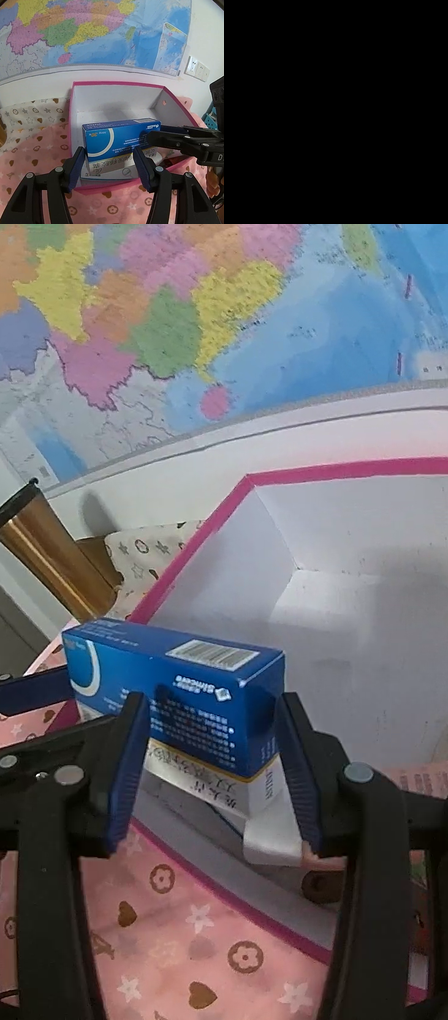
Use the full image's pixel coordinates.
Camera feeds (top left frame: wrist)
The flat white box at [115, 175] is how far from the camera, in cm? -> 18.2 cm
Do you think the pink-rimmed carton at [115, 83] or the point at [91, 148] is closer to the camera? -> the point at [91, 148]
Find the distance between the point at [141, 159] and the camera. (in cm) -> 8.9 cm
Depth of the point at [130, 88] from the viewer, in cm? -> 30.5 cm
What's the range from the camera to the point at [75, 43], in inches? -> 8.6 in
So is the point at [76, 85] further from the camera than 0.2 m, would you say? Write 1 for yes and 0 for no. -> 1
